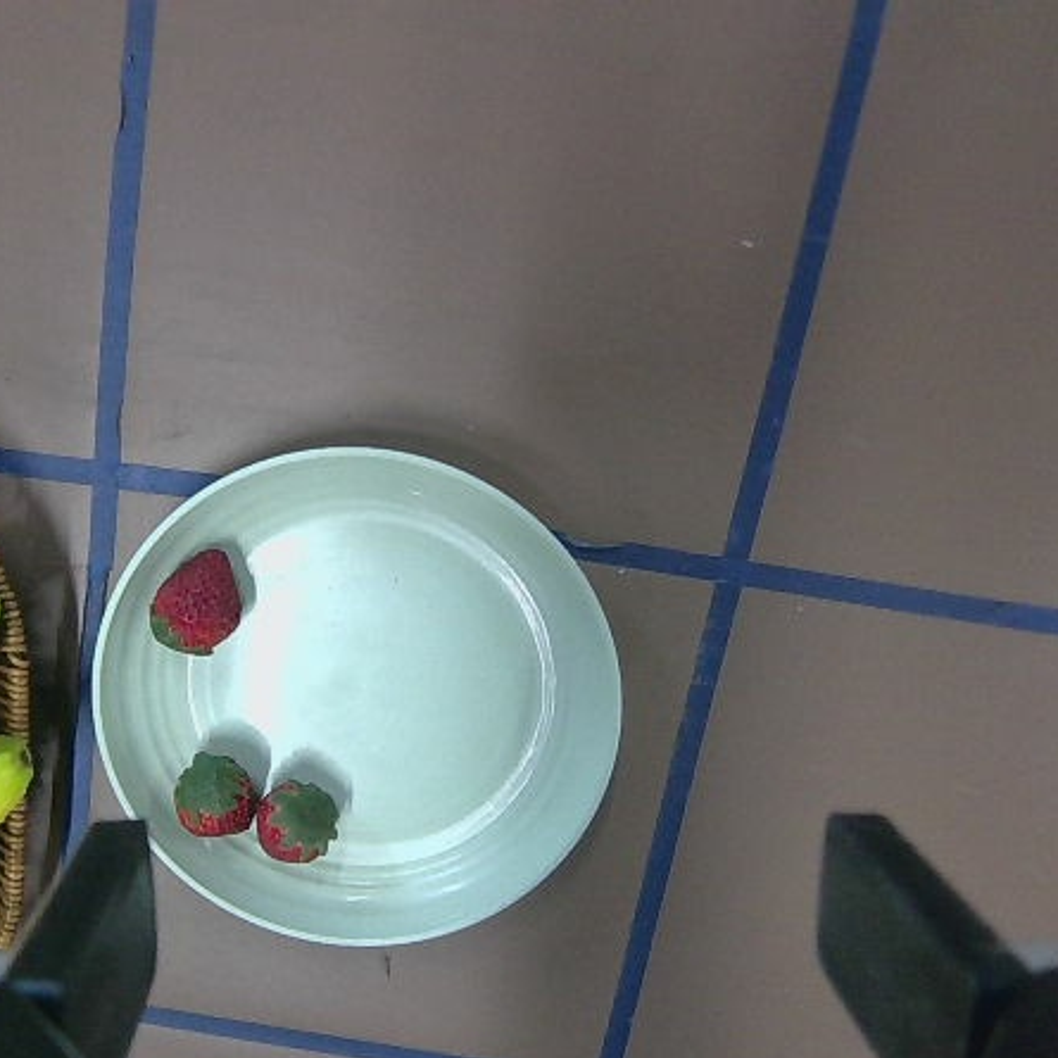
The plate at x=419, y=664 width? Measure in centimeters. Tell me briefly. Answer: For the plate at x=419, y=664, the width is 19.4 cm.
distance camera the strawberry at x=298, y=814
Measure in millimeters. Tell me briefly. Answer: From where the picture was taken, the strawberry at x=298, y=814 is about 421 mm away.
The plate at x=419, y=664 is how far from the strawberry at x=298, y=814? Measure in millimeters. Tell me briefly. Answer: The distance from the strawberry at x=298, y=814 to the plate at x=419, y=664 is 73 mm.
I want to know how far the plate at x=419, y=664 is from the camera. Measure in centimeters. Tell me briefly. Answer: In camera coordinates, the plate at x=419, y=664 has a depth of 42.5 cm.
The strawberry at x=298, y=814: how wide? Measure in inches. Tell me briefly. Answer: The real width of the strawberry at x=298, y=814 is roughly 1.2 in.
